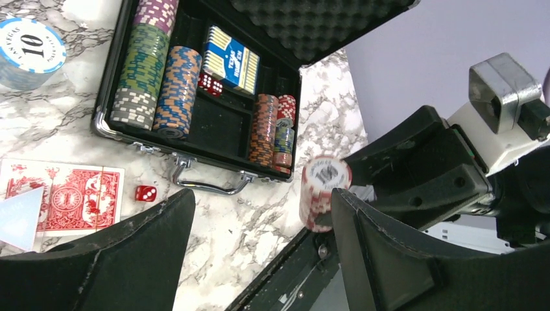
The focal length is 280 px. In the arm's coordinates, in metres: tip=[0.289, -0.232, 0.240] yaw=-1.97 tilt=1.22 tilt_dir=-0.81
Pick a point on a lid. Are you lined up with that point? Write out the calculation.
Lid: at (306, 28)
Spot straight below the gripper: (123, 199)
Error right in the image ≈ 0.219 m
Error up in the image ≈ 0.267 m
Image right, in the arm's axes = (cos(yaw), sin(yaw)) = (cos(-1.97), sin(-1.97)) = (-0.389, -0.921)
Image up, in the arm's axes = (-sin(yaw), cos(yaw)) = (0.921, -0.389)
Move = error right × image right + error up × image up = 0.219 × (-0.389, -0.921) + 0.267 × (0.921, -0.389) = (0.161, -0.306) m
Goal = tip + move = (0.289, -0.232) + (0.161, -0.306) = (0.450, -0.538) m
Distance to move = √(0.161² + (-0.306)²) = 0.346 m
Lined up (within 0.02 m)? 0.346 ≥ 0.02, so no
